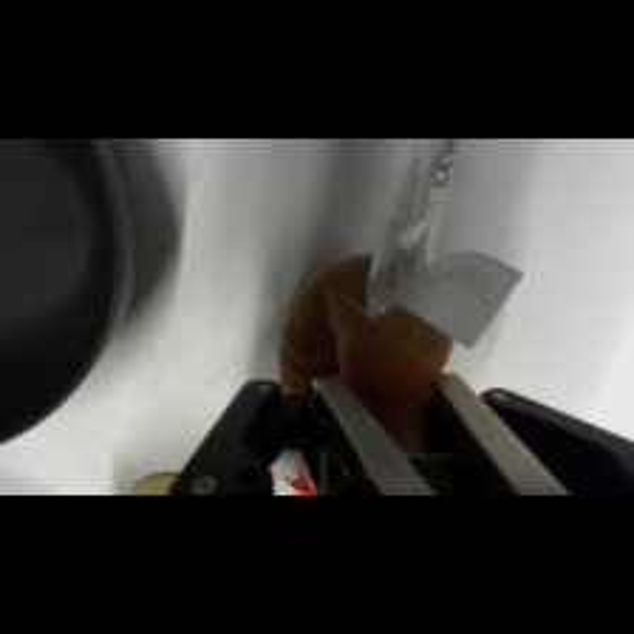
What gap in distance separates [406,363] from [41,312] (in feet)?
0.589

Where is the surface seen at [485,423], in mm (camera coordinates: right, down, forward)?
(44, 27, 89)

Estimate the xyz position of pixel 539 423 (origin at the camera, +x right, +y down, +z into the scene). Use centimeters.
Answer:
(6.3, 2.9, 9.8)

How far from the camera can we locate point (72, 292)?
0.562 feet

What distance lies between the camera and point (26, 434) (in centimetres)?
19.0

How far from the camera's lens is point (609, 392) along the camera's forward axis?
208 mm

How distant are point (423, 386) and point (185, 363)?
12.8 centimetres

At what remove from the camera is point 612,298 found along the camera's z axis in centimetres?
19.3

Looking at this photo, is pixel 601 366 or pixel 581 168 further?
pixel 601 366

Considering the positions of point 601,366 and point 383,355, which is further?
point 601,366

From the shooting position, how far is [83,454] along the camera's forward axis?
0.195m

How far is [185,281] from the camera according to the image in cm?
17.5

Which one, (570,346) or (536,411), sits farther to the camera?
(570,346)

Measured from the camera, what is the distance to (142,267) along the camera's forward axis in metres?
0.172

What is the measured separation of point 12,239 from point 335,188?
6.21 inches

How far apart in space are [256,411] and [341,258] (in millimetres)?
101

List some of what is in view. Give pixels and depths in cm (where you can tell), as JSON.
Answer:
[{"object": "potato", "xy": [372, 346]}, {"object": "black bowl", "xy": [72, 284], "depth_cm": 17.1}]

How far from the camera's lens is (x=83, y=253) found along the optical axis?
168 mm
